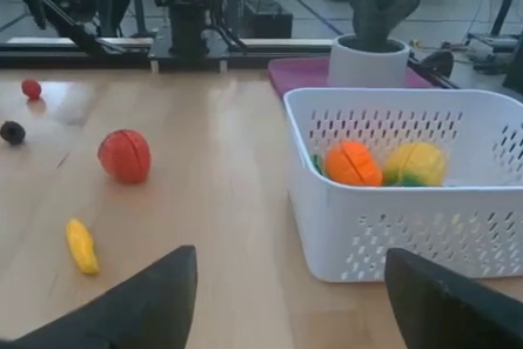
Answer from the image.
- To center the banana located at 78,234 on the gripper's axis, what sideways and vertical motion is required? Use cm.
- 14.1 cm to the left / 6.2 cm down
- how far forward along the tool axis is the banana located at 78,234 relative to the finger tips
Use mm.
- 163 mm
